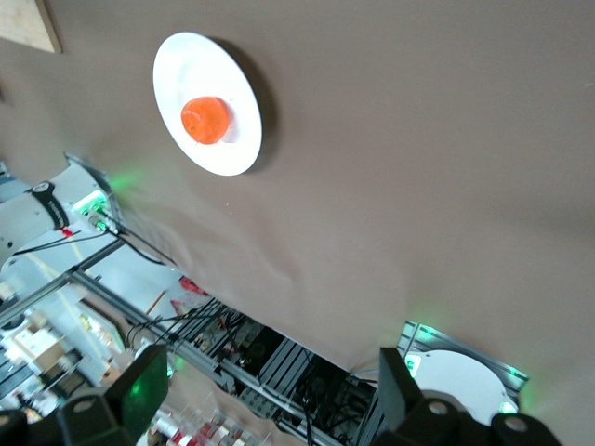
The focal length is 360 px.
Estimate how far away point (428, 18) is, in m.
0.364
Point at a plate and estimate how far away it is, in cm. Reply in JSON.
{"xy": [236, 125], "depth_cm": 58.4}
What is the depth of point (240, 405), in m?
1.439
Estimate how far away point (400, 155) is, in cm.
46.2
